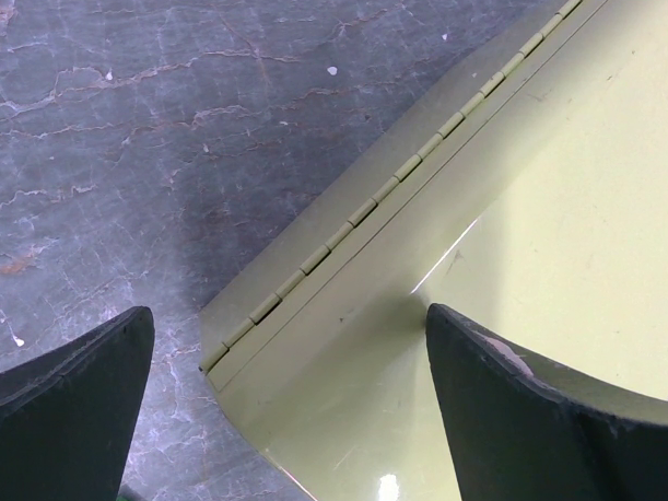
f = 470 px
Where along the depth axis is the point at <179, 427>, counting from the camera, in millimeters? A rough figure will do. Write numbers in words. three hundred twenty millimetres
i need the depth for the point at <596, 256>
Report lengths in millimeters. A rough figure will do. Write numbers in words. one hundred eighty-one millimetres
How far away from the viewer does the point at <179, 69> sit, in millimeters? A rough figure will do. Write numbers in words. three hundred twenty-one millimetres
